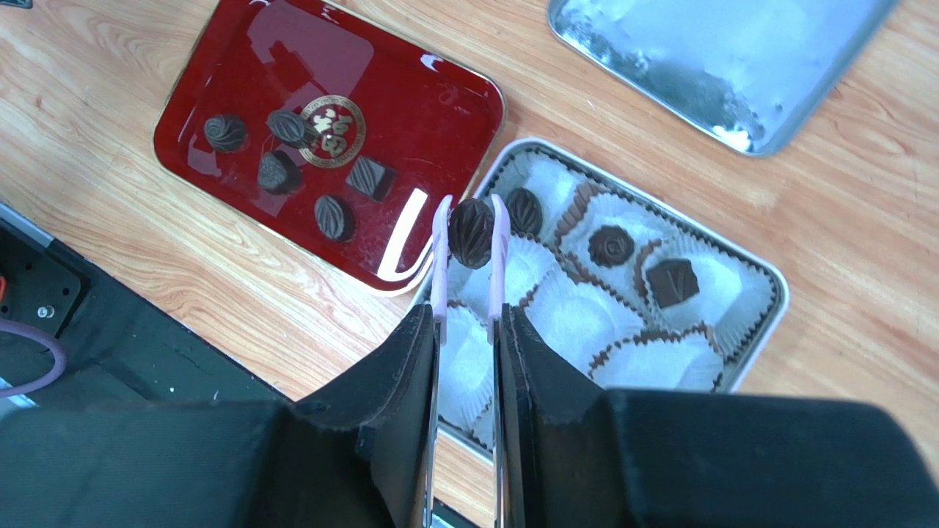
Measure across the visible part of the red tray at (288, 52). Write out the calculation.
True span ≈ 22.6 cm
Edge pixels: (192, 52), (449, 194)
Span in pixels = √((449 − 192)² + (194 − 52)²) = 294 px
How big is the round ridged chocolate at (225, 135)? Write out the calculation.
True span ≈ 2.8 cm
Edge pixels: (225, 114), (225, 152)
Span in pixels = 152 − 114 = 38 px
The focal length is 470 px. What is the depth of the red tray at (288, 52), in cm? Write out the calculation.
Distance from the camera = focal length × true span ÷ span in pixels = 470 × 22.6 ÷ 294 = 36.1 cm
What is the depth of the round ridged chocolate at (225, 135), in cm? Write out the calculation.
Distance from the camera = focal length × true span ÷ span in pixels = 470 × 2.8 ÷ 38 = 34.6 cm
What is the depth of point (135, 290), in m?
0.374
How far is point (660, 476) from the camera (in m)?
0.032
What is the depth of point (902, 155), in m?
0.303
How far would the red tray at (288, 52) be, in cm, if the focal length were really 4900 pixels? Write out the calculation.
Distance from the camera = focal length × true span ÷ span in pixels = 4900 × 22.6 ÷ 294 = 376.7 cm
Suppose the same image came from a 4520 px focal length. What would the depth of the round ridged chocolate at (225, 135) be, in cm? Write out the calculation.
Distance from the camera = focal length × true span ÷ span in pixels = 4520 × 2.8 ÷ 38 = 333.1 cm
